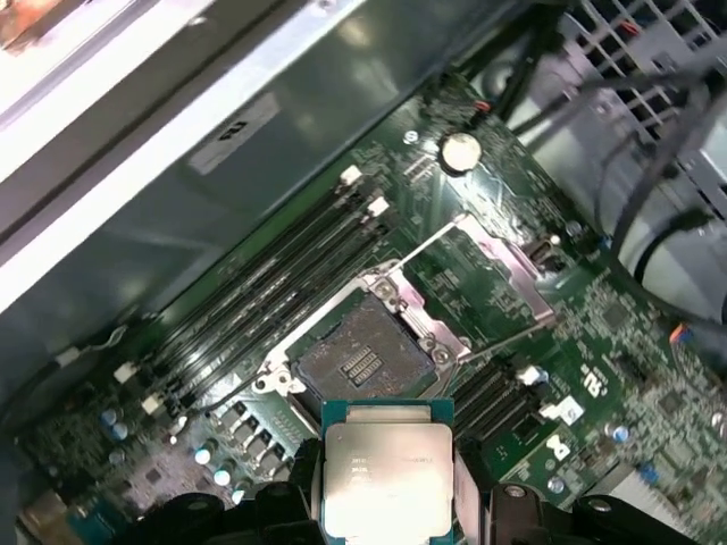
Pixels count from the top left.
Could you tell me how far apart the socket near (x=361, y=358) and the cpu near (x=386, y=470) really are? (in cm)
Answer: 9.3 cm.
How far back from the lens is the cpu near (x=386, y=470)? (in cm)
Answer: 14.9 cm.
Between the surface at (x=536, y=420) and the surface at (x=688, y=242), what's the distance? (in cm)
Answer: 14.3 cm.
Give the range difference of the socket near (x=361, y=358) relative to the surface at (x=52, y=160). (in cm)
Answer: 15.4 cm.
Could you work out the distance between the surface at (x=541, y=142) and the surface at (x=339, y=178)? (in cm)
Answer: 12.3 cm.
